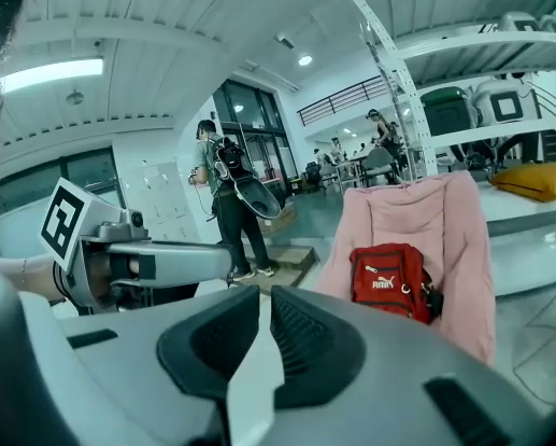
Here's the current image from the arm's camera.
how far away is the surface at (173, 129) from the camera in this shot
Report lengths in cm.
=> 240.2 centimeters
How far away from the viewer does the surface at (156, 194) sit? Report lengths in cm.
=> 200.0 centimeters
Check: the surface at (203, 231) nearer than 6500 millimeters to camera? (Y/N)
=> Y
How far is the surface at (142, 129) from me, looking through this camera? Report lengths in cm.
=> 195.7 centimeters
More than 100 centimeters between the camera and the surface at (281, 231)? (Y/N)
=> Y
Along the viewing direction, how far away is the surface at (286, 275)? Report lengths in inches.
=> 64.2 inches
